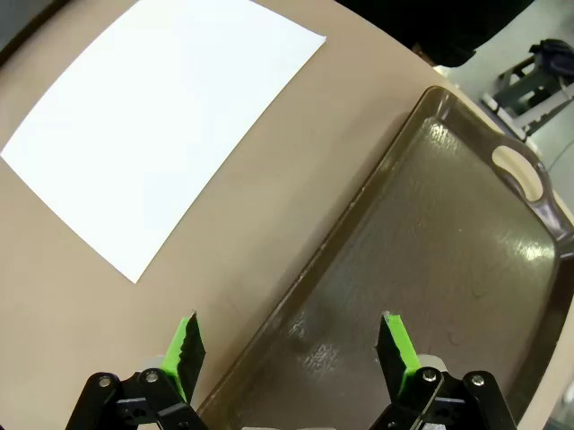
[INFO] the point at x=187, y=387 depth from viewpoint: 10 centimetres
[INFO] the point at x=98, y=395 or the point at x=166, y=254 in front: The point at x=98, y=395
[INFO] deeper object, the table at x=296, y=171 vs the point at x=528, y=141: The point at x=528, y=141
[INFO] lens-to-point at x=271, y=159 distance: 27 centimetres
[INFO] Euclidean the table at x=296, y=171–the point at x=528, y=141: 182 centimetres
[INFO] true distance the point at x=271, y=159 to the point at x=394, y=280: 14 centimetres
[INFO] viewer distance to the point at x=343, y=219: 24 centimetres
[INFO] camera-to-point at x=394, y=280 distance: 26 centimetres
